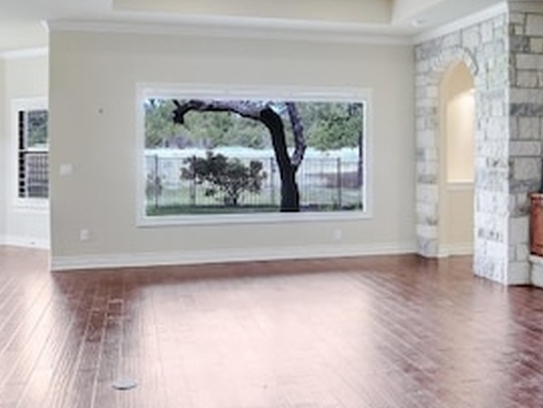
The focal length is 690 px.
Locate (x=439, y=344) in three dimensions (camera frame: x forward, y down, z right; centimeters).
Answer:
(504, 101, 122)

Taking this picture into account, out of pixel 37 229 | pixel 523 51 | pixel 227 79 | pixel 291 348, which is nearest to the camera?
pixel 291 348

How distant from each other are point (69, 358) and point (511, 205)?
4426 mm

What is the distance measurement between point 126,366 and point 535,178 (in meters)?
4.49

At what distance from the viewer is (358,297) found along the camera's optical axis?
260 inches

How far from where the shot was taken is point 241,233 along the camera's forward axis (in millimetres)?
8826

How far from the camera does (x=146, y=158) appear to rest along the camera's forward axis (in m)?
8.50

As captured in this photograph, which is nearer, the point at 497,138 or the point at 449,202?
the point at 497,138

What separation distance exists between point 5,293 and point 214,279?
206 centimetres

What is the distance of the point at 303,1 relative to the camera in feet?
25.9

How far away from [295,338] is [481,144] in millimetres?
3409

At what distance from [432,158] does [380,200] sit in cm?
90

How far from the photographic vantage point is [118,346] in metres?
5.17

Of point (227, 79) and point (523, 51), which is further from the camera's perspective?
point (227, 79)

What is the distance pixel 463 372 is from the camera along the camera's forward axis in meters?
4.41

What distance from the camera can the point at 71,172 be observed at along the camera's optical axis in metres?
8.31

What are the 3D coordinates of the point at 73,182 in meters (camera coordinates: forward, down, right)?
(8.31, -0.27, -2.29)

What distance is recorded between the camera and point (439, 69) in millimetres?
8424

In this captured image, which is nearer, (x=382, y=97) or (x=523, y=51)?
(x=523, y=51)

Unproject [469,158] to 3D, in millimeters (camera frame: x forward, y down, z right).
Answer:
(9318, -627, 2722)

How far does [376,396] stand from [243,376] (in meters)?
0.88

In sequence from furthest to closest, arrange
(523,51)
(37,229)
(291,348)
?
(37,229), (523,51), (291,348)

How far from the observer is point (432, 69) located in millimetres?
8543
